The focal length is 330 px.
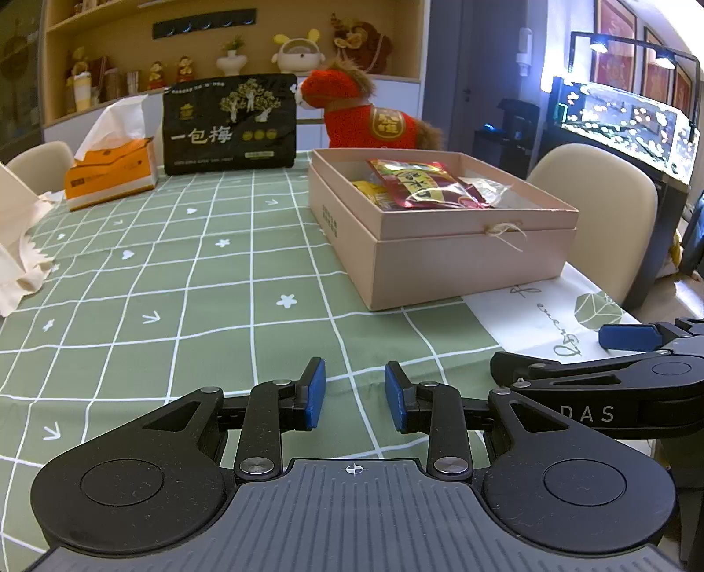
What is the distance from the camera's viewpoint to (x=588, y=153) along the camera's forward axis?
1.957ft

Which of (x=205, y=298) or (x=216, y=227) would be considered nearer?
(x=205, y=298)

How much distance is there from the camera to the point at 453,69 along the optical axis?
7.766 ft

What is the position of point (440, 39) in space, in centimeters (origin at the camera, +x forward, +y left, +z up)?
(229.0, -80.8, 231.0)

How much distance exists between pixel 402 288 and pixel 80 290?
26.8 centimetres

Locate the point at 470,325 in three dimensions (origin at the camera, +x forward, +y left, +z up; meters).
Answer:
(0.210, -0.079, -0.023)

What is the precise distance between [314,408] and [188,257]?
219 mm

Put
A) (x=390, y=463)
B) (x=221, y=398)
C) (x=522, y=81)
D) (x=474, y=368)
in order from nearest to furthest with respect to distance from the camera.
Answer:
(x=390, y=463) → (x=221, y=398) → (x=474, y=368) → (x=522, y=81)

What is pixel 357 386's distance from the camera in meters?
0.165

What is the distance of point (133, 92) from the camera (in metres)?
1.017

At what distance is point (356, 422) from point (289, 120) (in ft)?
1.576

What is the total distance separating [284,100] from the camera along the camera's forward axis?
18.19 inches

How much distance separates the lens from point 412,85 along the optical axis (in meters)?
1.179

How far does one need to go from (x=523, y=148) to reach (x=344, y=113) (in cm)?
190.3

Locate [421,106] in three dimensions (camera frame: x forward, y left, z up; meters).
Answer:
(1.241, -0.300, 0.797)

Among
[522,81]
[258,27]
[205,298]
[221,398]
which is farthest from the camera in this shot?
[522,81]

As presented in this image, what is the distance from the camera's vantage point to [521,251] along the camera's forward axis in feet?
0.759

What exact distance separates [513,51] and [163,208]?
2522 millimetres

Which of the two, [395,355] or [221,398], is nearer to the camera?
[221,398]

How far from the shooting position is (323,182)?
11.24 inches

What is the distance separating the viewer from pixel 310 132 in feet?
3.948

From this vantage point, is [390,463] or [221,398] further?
[221,398]

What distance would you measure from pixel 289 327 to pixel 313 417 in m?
0.107
